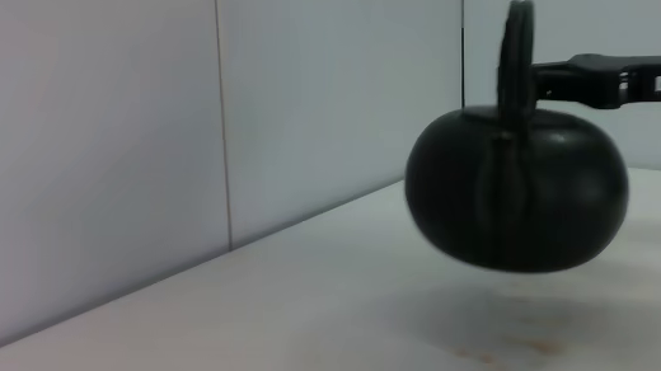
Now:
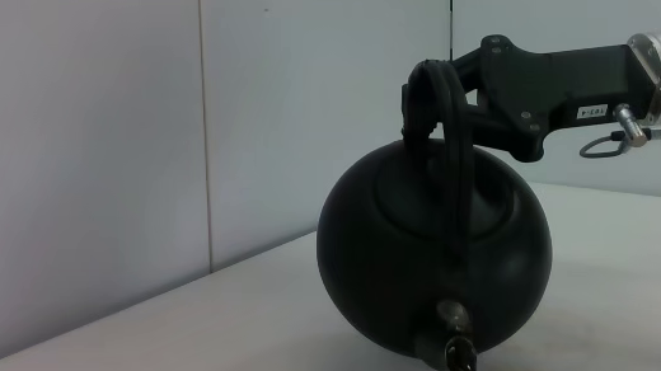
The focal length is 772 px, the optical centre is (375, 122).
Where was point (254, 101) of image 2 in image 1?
[273, 82]
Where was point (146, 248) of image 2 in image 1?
[171, 226]
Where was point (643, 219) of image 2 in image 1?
[657, 195]
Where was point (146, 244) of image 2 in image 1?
[171, 222]
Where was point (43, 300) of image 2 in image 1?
[74, 276]
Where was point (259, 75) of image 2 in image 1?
[278, 57]
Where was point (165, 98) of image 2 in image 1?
[187, 80]
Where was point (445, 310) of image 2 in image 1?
moved
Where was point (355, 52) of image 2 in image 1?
[370, 34]
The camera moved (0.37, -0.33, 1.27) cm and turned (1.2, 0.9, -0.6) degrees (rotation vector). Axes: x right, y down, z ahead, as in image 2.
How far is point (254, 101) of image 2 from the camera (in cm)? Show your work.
Same point in image 1: (273, 82)
Lens distortion: small
Without the rotation = (273, 82) rotated by (-1.2, -0.9, 0.6) degrees = (261, 97)
Shift in x = 261 - 254 = 7 px, too small to triangulate
Estimated depth: about 67.0 cm
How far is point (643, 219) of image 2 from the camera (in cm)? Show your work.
Same point in image 1: (657, 195)
Lens distortion: small
Without the rotation = (657, 195) rotated by (-1.2, -0.9, 0.6) degrees = (643, 214)
Shift in y = 214 - 219 = -5 px, too small to triangulate
Estimated depth: about 76.5 cm
